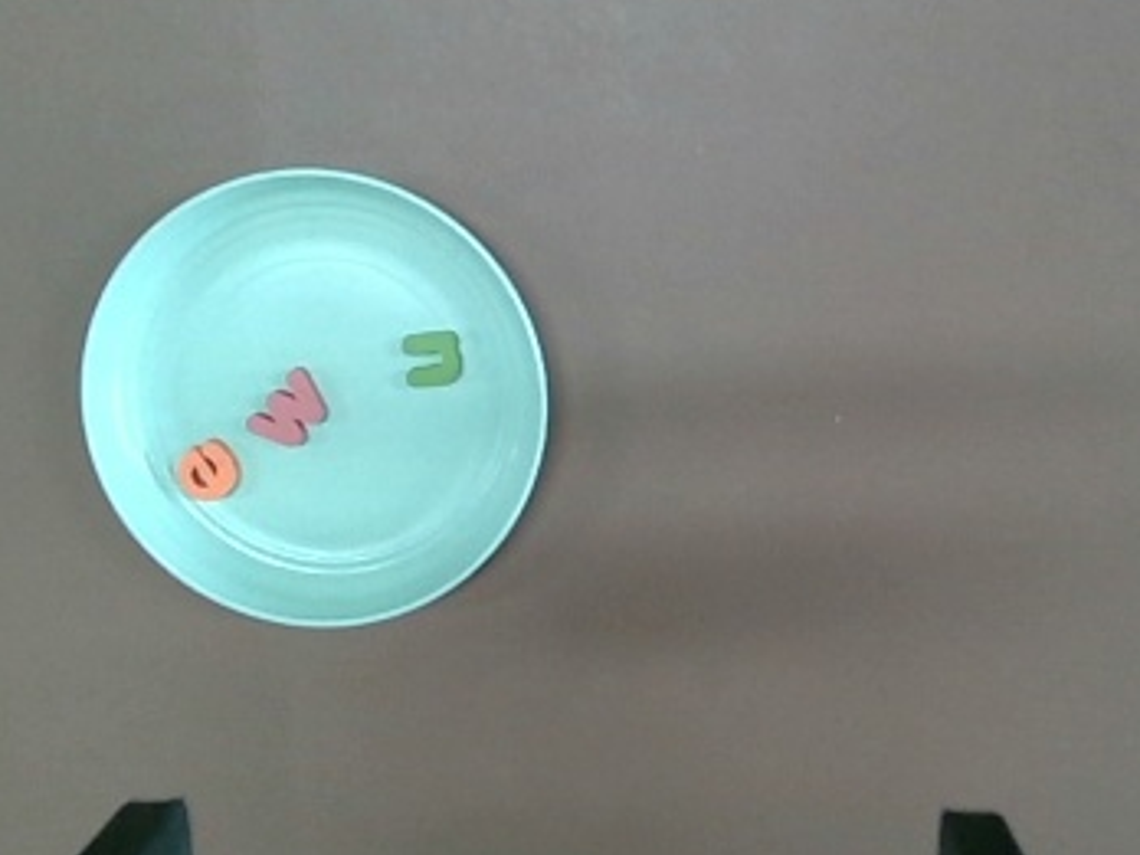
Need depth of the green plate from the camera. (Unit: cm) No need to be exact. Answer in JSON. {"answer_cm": 57}
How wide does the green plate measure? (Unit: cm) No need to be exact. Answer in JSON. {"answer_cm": 20}
